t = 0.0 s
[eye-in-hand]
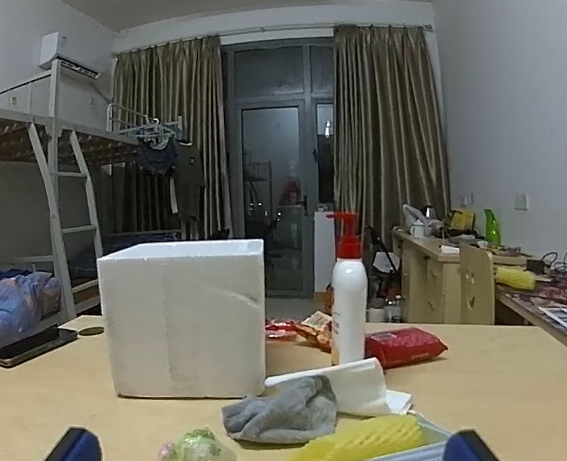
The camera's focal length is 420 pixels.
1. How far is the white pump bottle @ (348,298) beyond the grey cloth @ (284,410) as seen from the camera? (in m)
0.11 m
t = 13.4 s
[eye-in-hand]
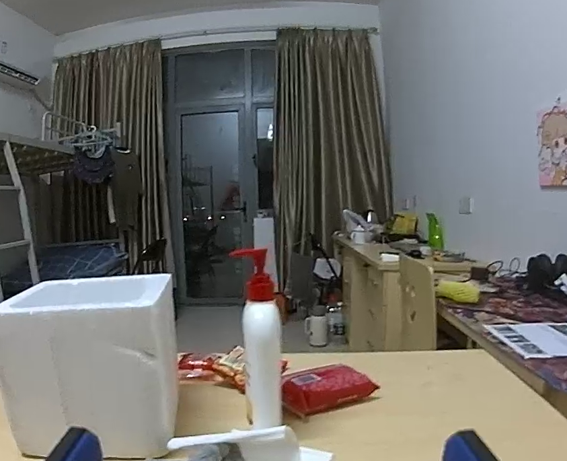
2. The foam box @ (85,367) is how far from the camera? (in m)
0.33 m
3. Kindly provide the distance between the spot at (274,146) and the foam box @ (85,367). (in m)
3.61 m
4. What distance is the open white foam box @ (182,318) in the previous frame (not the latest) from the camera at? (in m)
0.41 m
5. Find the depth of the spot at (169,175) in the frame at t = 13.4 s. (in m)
3.89 m
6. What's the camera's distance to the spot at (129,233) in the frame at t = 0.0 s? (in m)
3.82 m
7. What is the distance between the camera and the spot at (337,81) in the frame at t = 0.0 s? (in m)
3.78 m
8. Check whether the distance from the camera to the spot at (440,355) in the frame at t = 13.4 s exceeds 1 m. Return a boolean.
false
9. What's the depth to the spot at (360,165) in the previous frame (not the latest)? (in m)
3.75 m
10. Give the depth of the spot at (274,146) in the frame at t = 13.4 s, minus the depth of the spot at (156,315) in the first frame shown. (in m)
3.41 m
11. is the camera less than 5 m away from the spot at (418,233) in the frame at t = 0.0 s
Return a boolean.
true
